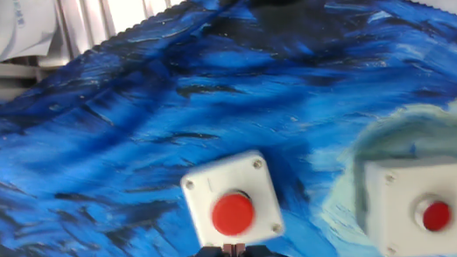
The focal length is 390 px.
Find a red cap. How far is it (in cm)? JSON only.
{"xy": [233, 210], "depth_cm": 30.2}
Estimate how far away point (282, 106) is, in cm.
38.3
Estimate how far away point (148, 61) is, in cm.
34.6
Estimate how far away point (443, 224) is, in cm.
30.1
